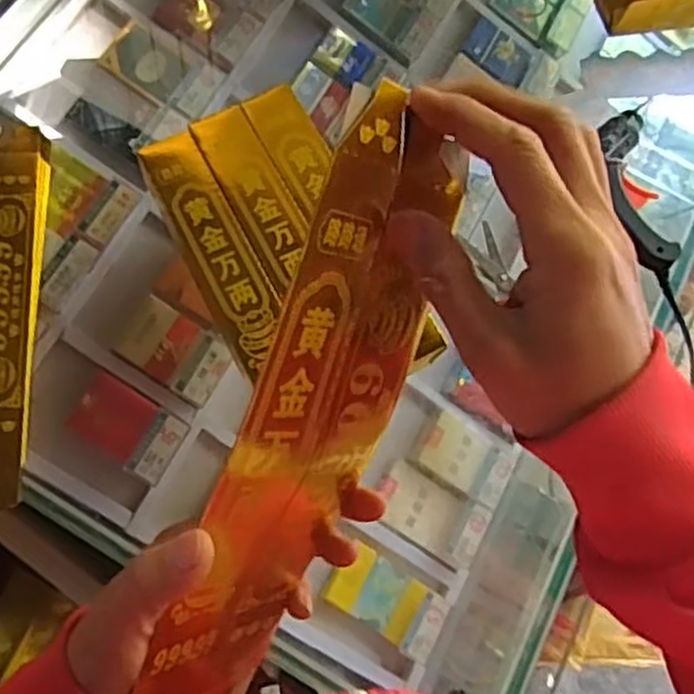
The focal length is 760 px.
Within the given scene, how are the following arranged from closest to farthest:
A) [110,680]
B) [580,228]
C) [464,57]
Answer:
1. [580,228]
2. [110,680]
3. [464,57]

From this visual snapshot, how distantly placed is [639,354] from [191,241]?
0.335 m

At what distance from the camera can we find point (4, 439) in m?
0.480

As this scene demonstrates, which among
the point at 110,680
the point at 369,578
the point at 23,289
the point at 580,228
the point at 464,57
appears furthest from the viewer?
the point at 464,57

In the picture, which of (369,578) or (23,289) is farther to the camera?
(369,578)

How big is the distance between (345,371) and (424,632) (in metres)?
0.463

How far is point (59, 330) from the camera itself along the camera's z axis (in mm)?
601

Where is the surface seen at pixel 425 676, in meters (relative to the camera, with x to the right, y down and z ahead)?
(0.064, 0.280, 0.696)

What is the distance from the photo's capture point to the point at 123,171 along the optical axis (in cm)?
62.3

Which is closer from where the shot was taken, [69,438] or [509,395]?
[509,395]

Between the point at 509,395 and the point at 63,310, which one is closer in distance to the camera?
the point at 509,395

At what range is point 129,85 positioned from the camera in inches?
25.08

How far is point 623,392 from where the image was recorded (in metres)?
0.270

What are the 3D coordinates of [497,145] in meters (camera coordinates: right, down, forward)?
(0.052, -0.070, 0.262)

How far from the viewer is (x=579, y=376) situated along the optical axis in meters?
0.265

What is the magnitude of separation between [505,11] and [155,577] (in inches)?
29.16

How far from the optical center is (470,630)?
70.9 cm

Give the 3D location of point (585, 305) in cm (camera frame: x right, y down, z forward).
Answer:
(7.8, -1.4, 25.7)

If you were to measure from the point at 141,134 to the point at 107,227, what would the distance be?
0.088 metres

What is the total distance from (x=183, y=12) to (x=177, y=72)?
55mm

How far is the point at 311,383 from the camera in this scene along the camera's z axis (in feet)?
0.932

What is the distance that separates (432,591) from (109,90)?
1.743 ft

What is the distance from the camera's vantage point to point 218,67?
2.176 ft
